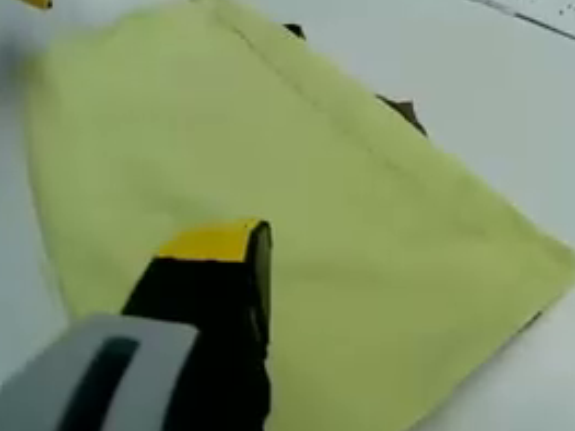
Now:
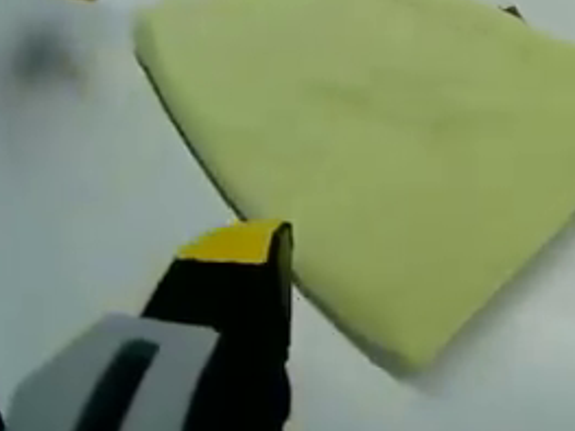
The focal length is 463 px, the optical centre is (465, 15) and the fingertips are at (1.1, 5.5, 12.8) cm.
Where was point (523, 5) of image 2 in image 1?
[422, 98]
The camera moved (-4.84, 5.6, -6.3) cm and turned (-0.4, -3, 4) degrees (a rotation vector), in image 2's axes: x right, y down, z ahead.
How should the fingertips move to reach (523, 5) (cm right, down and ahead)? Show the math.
Same point in image 1: (422, 98)
Lens distortion: small
With the camera's turn undone = (422, 98) rotated by (0.4, 3, -4) degrees = (452, 96)
Shift in y = 96 - 5 = 91 px
Pixels from centre = 96 - 15 = 81 px
Depth = (focal length * move down - pixels from centre * move ahead) / shift = (463 * 5.6 - 81 * (-6.3)) / 91 = (2592.8 - (-510.3)) / 91 = 3103.1 / 91 = 34.1 cm
Right of the camera = (x - centre x) * depth / focal length = (523 - 465) * 34.1 / 463 = 4.3 cm
Down from the camera = (y - centre y) * depth / focal length = (5 - 15) * 34.1 / 463 = -0.7 cm
From the fingertips = (right, down, depth) - fingertips = (4.3, -0.7, 34.1) - (1.1, 5.5, 12.8) = (3.2, -6.2, 21.3) cm
Between the fingers? no
